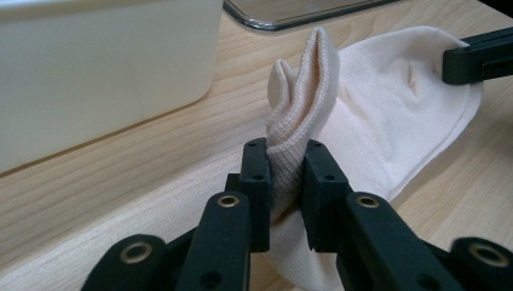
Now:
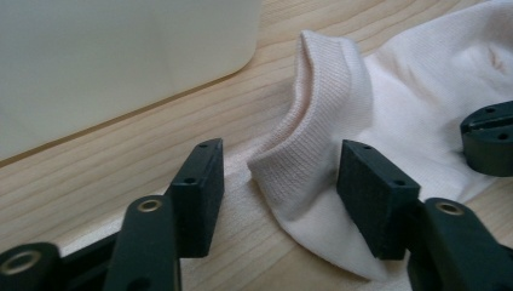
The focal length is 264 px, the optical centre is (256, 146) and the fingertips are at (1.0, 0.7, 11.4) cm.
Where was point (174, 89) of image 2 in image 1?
[143, 115]
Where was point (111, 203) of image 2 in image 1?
[89, 213]
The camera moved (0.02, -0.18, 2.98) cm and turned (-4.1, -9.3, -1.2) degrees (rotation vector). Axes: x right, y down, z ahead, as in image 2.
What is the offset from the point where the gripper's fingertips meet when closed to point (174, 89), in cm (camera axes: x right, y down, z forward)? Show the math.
Same point in image 1: (143, 115)
Lens distortion: small
With the camera's turn undone = (143, 115) rotated by (4.1, 9.3, 1.2) degrees = (191, 96)
Shift in x = 191 - 174 = 17 px
Pixels from centre = 191 - 256 = -65 px
Depth = (focal length * move right - pixels from centre * move ahead) / shift = (264 * 0.02 - (-65) * 2.98) / 17 = (5.28 - (-193.7)) / 17 = 198.98 / 17 = 11.7 cm
Right of the camera = (x - centre x) * depth / focal length = (174 - 256) * 11.7 / 264 = -3.6 cm
Down from the camera = (y - centre y) * depth / focal length = (89 - 146) * 11.7 / 264 = -2.5 cm
From the fingertips = (right, down, depth) - fingertips = (-3.6, -2.5, 11.7) - (1.0, 0.7, 11.4) = (-4.6, -3.2, 0.3) cm
Between the fingers? no
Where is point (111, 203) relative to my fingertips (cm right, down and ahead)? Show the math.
Same point in image 1: (89, 213)
Lens distortion: small
With the camera's turn undone = (89, 213) rotated by (4.1, 9.3, 1.2) degrees = (145, 186)
Shift in x = 145 - 111 = 34 px
Pixels from centre = 145 - 256 = -111 px
Depth = (focal length * move right - pixels from centre * move ahead) / shift = (264 * 0.02 - (-111) * 2.98) / 34 = (5.28 - (-330.78)) / 34 = 336.06 / 34 = 9.9 cm
Right of the camera = (x - centre x) * depth / focal length = (111 - 256) * 9.9 / 264 = -5.4 cm
Down from the camera = (y - centre y) * depth / focal length = (203 - 146) * 9.9 / 264 = 2.1 cm
From the fingertips = (right, down, depth) - fingertips = (-5.4, 2.1, 9.9) - (1.0, 0.7, 11.4) = (-6.4, 1.4, -1.5) cm
Between the fingers? no
